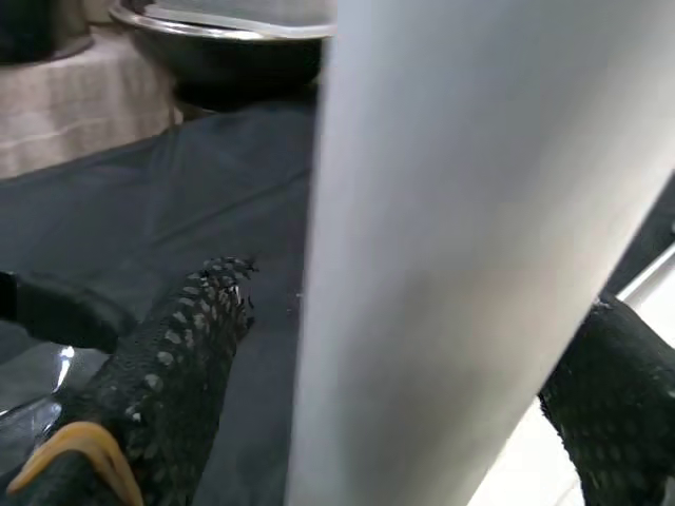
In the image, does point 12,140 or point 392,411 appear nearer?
point 392,411

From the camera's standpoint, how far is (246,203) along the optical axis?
1.364 ft

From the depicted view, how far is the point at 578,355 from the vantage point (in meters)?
0.071

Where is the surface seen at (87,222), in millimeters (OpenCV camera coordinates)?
(-221, -23, 374)

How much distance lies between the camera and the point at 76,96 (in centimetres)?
61.0

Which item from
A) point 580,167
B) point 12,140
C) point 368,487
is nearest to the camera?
point 580,167

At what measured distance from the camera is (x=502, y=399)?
2.51 inches

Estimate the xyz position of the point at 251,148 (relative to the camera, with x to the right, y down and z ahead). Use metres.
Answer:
(-0.102, -0.120, 0.503)

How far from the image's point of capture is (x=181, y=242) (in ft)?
1.196

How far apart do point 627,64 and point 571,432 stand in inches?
2.23

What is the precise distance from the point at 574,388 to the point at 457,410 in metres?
0.022

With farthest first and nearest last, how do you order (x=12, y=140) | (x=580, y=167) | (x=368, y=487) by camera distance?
(x=12, y=140) > (x=368, y=487) > (x=580, y=167)

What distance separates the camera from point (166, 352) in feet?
0.205

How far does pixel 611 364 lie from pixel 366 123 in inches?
2.06

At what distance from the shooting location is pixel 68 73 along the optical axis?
59.2 centimetres

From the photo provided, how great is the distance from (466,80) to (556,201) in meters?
0.020

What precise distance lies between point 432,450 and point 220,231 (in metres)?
0.338

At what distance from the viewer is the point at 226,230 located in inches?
15.04

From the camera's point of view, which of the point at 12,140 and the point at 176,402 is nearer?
the point at 176,402

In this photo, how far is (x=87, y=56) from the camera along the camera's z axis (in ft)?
2.017

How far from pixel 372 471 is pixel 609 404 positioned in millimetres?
38

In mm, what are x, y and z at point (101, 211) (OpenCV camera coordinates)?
(-215, -35, 388)

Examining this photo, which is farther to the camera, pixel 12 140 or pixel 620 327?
pixel 12 140
